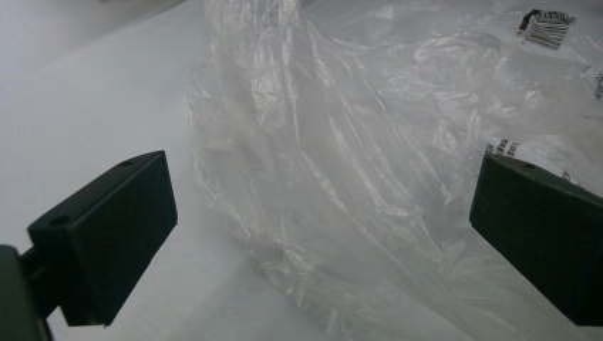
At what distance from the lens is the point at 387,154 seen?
0.539ft

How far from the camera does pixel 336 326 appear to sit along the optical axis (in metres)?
0.12

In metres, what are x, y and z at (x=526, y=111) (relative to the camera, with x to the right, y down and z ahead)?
(0.128, -0.034, 0.174)

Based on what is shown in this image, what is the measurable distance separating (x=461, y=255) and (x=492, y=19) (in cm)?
18.4

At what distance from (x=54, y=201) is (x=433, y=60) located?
0.768 feet

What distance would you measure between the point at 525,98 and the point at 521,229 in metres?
0.14

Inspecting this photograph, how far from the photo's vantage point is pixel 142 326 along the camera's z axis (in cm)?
12.6

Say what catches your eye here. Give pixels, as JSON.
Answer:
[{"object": "crumpled clear plastic bag", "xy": [342, 176]}]

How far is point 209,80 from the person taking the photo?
19.8 centimetres

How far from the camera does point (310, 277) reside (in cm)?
12.9

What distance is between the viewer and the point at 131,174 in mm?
74

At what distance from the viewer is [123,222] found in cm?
6.9

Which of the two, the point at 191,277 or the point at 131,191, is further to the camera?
the point at 191,277

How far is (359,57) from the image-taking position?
0.669 ft

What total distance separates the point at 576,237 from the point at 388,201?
79 millimetres

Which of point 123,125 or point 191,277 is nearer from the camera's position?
point 191,277

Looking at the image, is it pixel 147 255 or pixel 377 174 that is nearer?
pixel 147 255

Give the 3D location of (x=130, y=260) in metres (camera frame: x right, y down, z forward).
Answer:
(-0.040, 0.021, 0.072)
